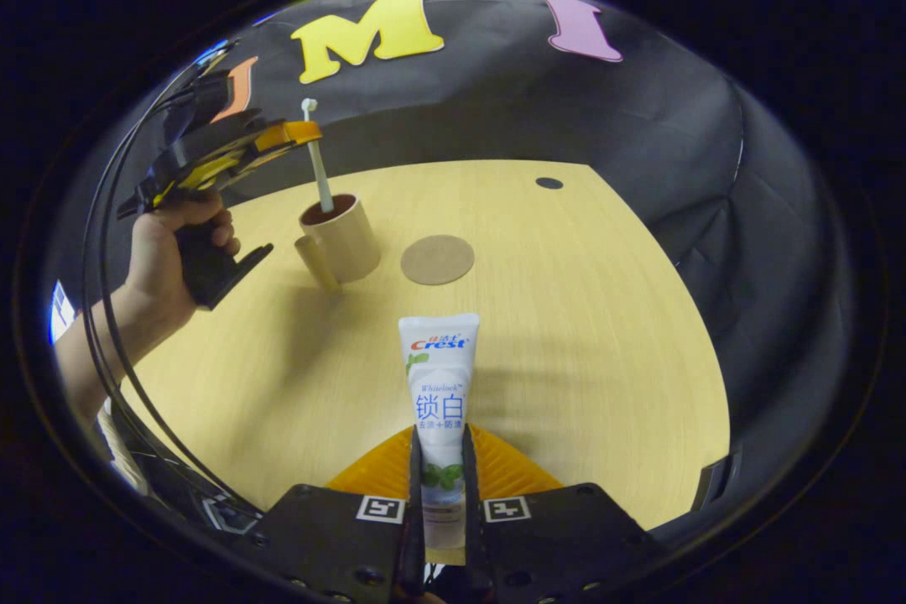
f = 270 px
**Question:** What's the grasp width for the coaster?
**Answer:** About 9.3 centimetres

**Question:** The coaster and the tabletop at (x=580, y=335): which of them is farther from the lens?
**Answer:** The coaster

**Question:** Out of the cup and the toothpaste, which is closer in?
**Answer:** The toothpaste

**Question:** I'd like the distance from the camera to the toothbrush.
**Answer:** About 23.0 centimetres

